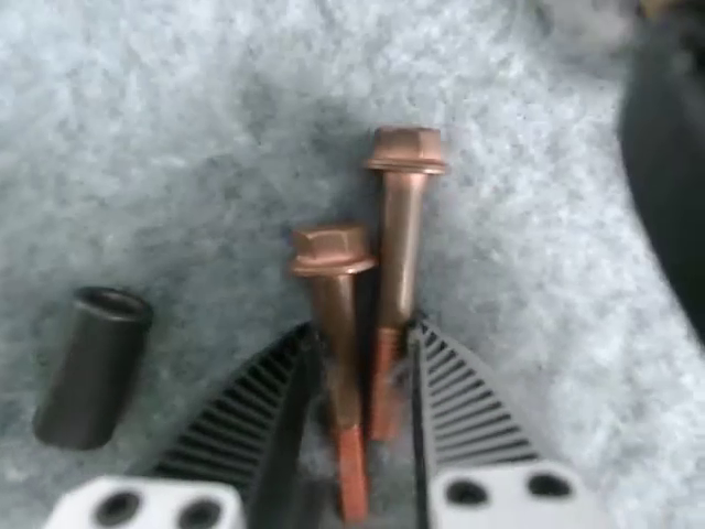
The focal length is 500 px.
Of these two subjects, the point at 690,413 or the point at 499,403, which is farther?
the point at 690,413

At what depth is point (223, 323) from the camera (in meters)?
0.115

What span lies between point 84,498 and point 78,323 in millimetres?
46

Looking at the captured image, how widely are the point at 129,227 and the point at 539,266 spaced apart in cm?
9.2

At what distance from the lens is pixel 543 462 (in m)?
0.076

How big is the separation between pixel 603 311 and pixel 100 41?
12.4cm

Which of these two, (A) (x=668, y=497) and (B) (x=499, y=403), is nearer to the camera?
(B) (x=499, y=403)

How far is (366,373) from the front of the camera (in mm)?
118

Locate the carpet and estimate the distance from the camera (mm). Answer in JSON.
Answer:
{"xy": [166, 132], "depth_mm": 108}

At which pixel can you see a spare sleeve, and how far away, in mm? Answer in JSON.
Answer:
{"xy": [94, 365], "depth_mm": 108}

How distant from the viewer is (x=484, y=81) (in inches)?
4.14

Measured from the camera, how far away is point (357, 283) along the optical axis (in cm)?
11.2

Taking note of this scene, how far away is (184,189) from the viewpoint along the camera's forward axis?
11.0 centimetres

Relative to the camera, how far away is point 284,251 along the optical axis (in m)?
0.112

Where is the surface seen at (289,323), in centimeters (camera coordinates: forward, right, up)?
(11.4, -1.4, -1.3)

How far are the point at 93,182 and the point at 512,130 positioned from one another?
0.092m

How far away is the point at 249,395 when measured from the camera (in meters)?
0.099

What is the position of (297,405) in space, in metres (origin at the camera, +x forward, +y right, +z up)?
(0.105, -0.011, -0.029)
